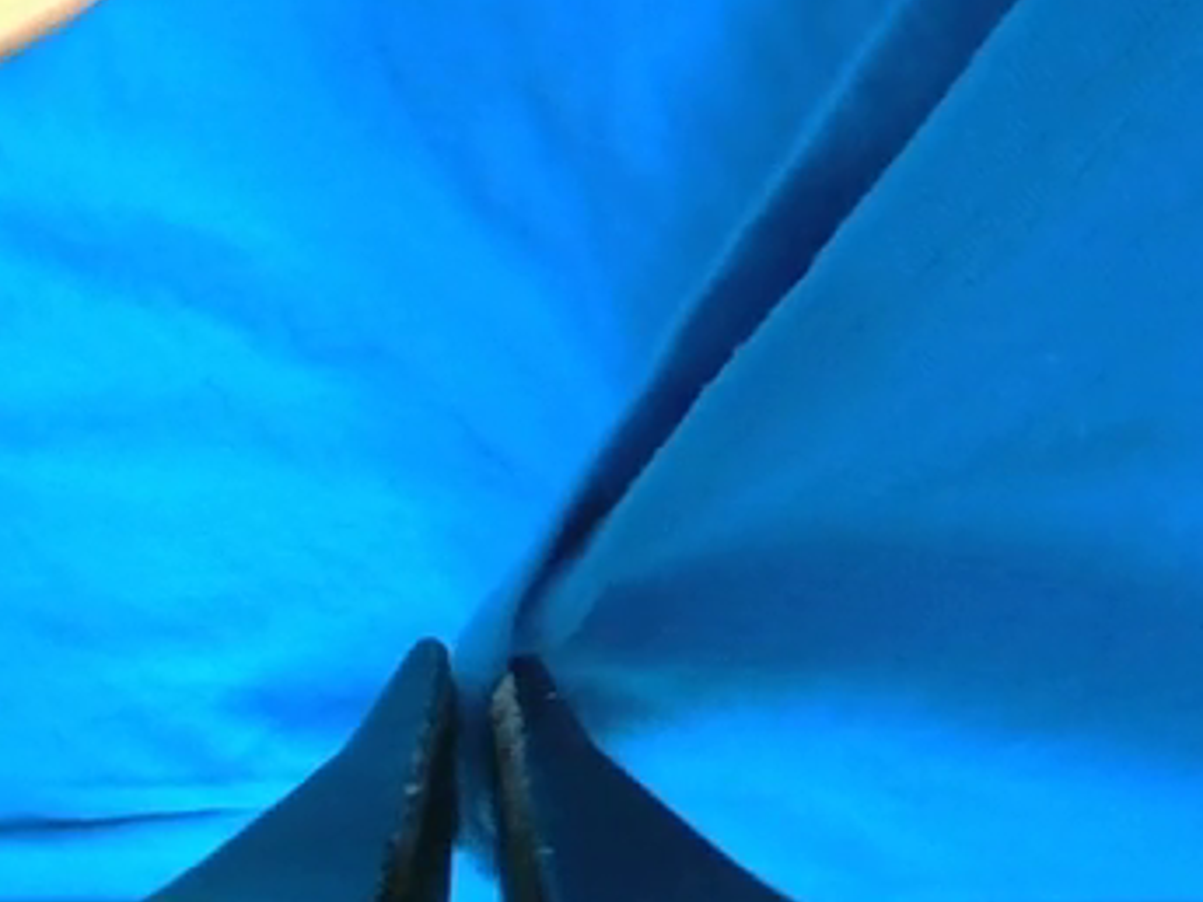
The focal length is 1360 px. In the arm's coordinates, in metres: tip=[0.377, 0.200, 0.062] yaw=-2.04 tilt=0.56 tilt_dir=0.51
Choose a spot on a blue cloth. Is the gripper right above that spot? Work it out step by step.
Blue cloth: pixel (893, 208)
Where the gripper would land: (600, 526)
Gap right in the image ~ 0.029 m
Gap up in the image ~ 0.047 m
Image right, in the arm's axes = (cos(yaw), sin(yaw)) = (cos(-2.04), sin(-2.04)) = (-0.452, -0.892)
Image up, in the arm's axes = (-sin(yaw), cos(yaw)) = (0.892, -0.452)
Move = gap right * image right + gap up * image up = 0.029 * (-0.452, -0.892) + 0.047 * (0.892, -0.452) = (0.029, -0.047) m
New position = tip + move = (0.377, 0.200) + (0.029, -0.047) = (0.406, 0.153) m
Length of the move = sqrt(0.029**2 + (-0.047)**2) = 0.055 m
Lined up (within 0.02 m)? 0.055 >= 0.02, so no
